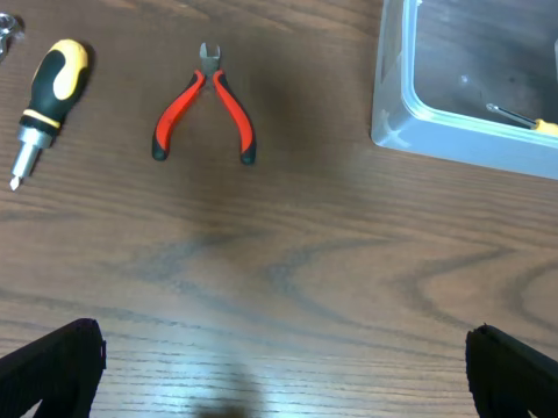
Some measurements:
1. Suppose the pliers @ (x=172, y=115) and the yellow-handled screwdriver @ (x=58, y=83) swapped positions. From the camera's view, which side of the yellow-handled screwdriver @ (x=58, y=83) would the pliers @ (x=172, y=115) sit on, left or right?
left
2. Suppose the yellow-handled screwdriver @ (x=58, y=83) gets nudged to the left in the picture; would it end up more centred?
no
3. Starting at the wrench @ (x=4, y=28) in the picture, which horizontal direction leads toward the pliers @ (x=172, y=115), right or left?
right
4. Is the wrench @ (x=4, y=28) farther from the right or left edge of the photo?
right
